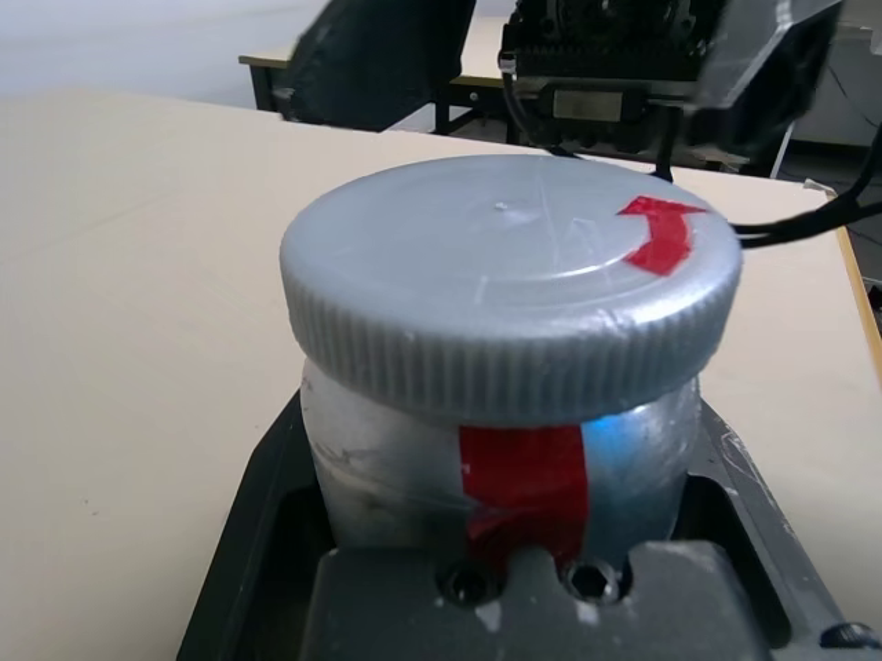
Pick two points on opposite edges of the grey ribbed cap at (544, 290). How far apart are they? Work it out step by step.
True size ≈ 5.7 cm
Endpoints: (285, 290), (733, 290)
Apparent size = 733 - 285 = 448 px
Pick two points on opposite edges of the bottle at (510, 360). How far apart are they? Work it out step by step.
True size ≈ 5.1 cm
Endpoints: (308, 358), (706, 362)
Apparent size = √((706 - 308)² + (362 - 358)²) = 398 px
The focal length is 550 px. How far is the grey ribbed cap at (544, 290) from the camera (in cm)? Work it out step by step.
Depth = focal length × true size / apparent size = 550 × 5.7 / 448 = 7.0 cm
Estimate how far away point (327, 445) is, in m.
0.078
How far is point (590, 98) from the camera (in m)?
0.163
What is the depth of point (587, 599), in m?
0.061
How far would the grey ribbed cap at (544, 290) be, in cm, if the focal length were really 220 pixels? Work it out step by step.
Depth = focal length × true size / apparent size = 220 × 5.7 / 448 = 2.8 cm
